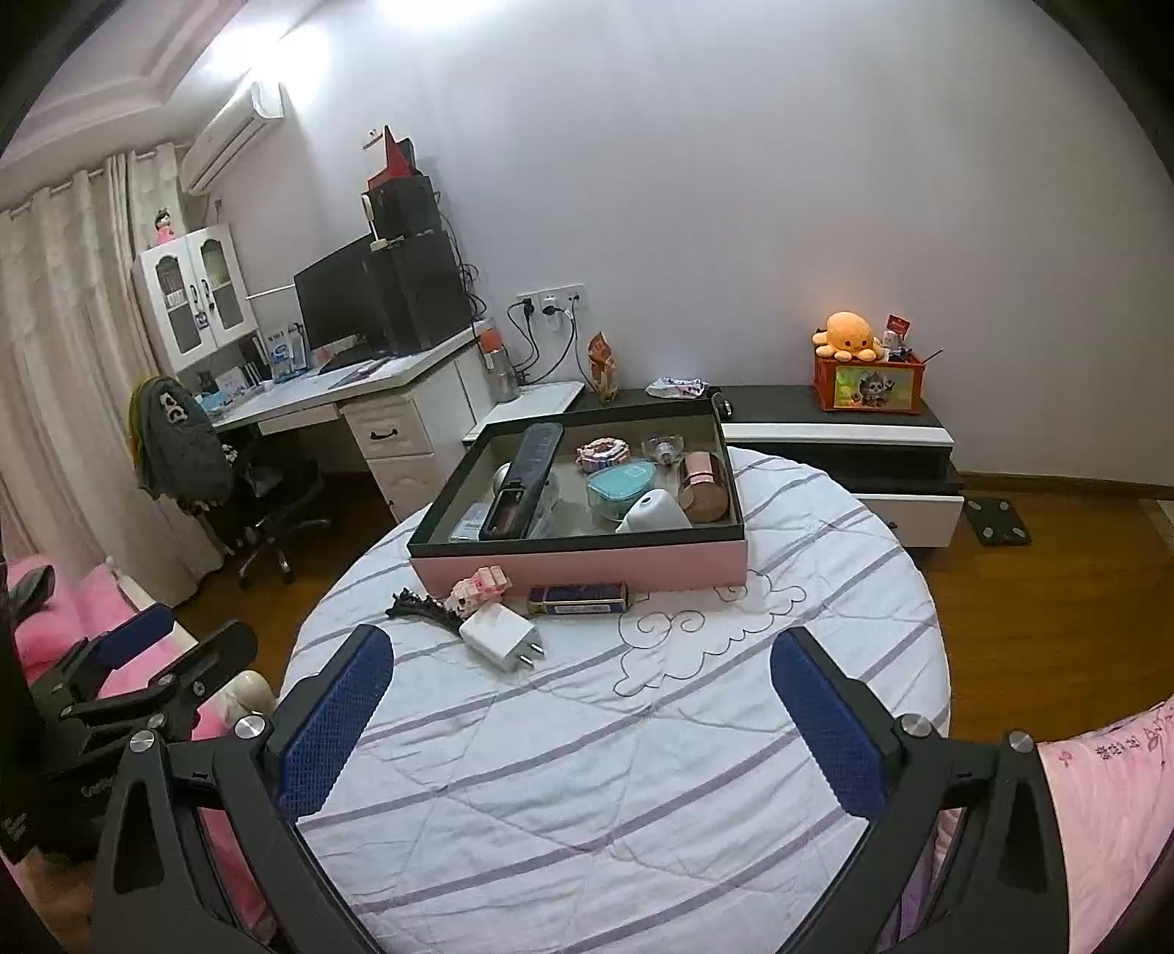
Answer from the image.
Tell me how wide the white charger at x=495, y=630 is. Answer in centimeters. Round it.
6 centimeters.
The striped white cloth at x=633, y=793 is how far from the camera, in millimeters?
221 millimeters.
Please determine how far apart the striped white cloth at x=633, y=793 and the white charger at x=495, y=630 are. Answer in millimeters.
160 millimeters.
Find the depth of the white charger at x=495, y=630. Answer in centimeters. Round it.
33 centimeters.
